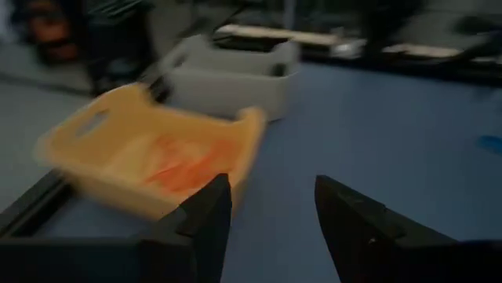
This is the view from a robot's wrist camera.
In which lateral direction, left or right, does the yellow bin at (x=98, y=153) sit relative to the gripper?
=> left
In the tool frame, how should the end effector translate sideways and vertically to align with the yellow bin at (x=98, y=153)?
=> left by 203 mm, down by 63 mm
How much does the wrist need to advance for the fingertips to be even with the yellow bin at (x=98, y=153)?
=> 194 mm
